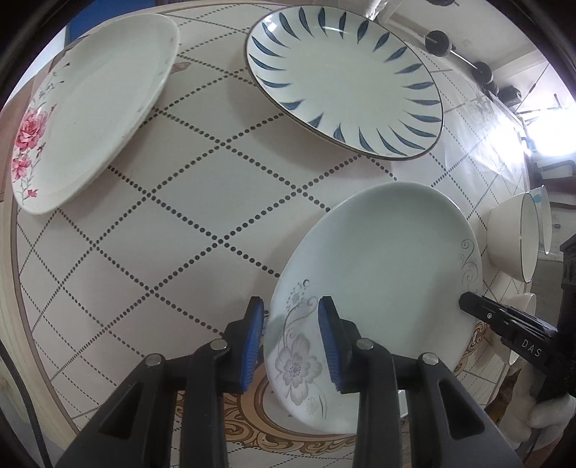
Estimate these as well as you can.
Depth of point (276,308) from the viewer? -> 109 millimetres.
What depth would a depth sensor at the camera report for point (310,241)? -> 115 millimetres.
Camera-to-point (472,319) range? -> 151 millimetres.
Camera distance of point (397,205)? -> 132 millimetres.
